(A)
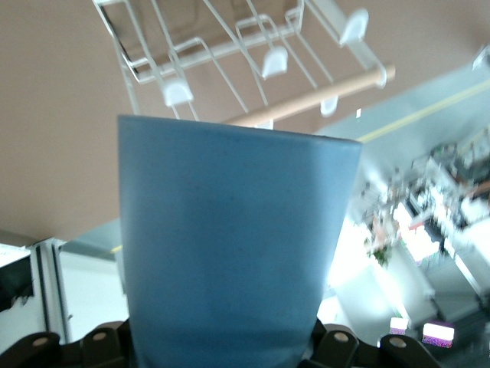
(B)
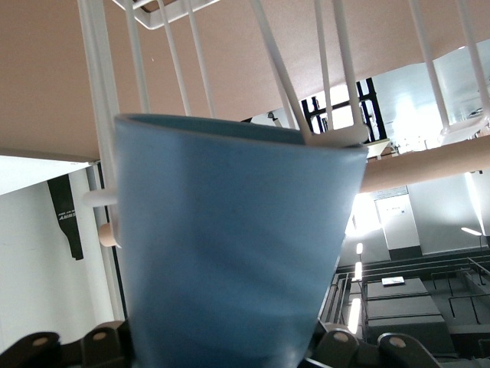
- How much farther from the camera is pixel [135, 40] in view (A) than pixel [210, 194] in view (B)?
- 10.2 inches
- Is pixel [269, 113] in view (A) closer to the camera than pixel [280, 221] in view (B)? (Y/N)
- N
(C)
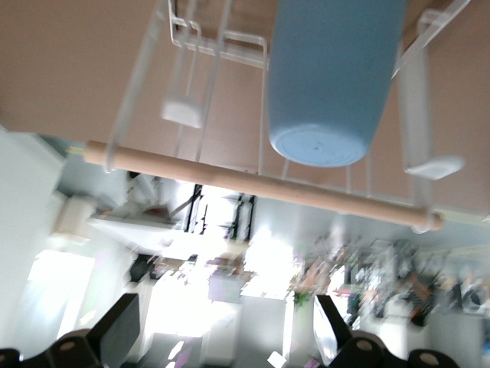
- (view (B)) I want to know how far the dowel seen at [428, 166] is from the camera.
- 4.7 inches
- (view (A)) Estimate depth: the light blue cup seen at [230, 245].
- 3.2 inches
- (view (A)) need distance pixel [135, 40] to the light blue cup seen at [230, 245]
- 13.2 inches
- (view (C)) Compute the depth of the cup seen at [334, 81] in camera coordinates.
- 6.5 inches
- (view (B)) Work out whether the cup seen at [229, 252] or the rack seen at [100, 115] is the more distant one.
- the rack
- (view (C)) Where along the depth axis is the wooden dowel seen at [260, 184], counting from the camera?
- 7.5 inches
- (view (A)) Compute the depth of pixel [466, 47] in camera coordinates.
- 24.8 inches
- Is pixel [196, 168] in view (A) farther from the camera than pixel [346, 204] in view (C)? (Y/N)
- N
